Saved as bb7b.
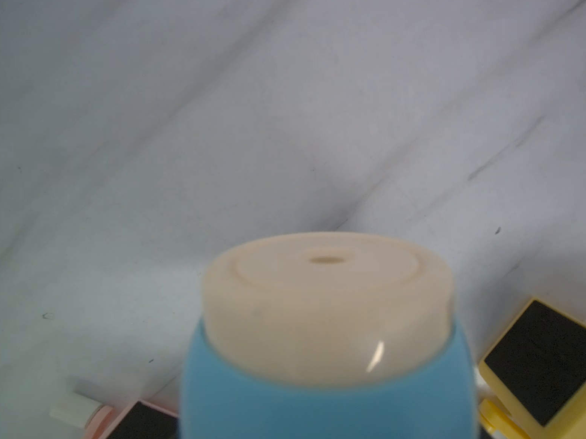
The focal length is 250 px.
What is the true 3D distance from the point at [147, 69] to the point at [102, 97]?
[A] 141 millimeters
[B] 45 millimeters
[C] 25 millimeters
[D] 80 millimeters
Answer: C
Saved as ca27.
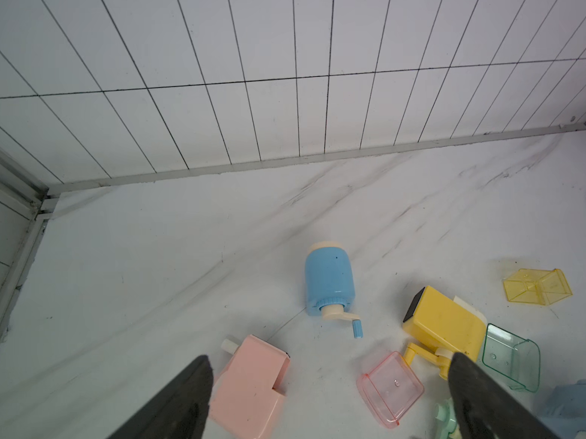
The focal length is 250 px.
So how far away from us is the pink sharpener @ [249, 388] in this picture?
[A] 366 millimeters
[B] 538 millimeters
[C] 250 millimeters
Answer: C
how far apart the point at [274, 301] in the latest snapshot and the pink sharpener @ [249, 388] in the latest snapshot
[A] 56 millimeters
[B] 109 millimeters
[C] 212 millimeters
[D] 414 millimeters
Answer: B
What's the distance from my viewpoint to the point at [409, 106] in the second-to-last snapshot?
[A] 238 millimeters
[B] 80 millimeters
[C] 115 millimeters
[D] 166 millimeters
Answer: C
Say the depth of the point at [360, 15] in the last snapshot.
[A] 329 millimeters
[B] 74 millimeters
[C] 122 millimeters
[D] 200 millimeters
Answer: A
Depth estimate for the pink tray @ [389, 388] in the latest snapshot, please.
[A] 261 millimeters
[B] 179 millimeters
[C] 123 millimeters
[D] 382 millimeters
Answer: A
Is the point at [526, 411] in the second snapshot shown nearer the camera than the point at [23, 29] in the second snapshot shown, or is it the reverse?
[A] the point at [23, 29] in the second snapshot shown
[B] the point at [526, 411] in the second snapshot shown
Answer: B
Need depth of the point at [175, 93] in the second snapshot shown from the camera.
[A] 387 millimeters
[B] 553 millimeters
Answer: A
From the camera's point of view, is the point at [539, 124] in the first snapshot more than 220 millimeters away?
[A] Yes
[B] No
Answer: B
